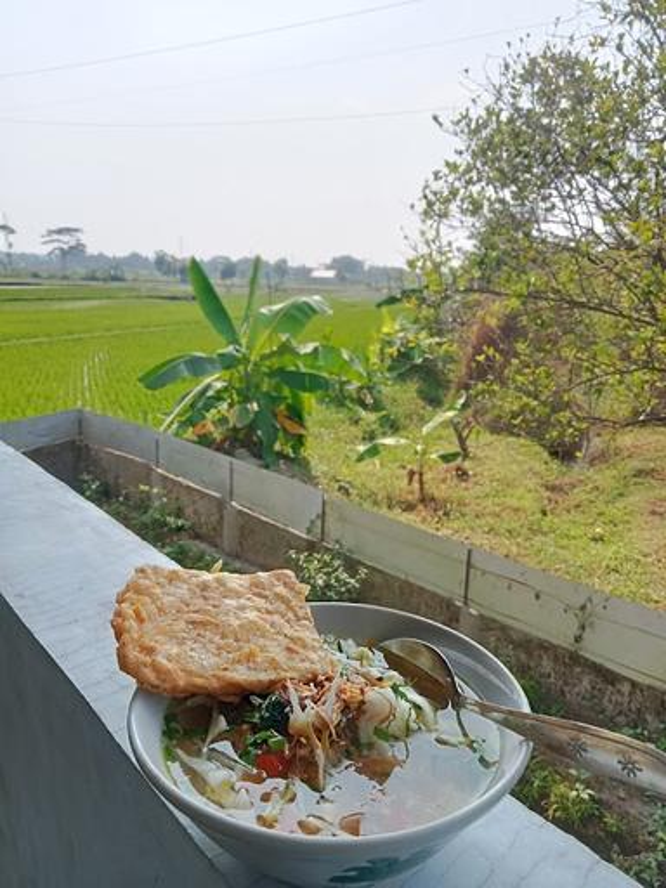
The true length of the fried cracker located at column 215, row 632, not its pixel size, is 9.6 cm.
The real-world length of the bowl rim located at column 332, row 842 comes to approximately 15.0 cm.
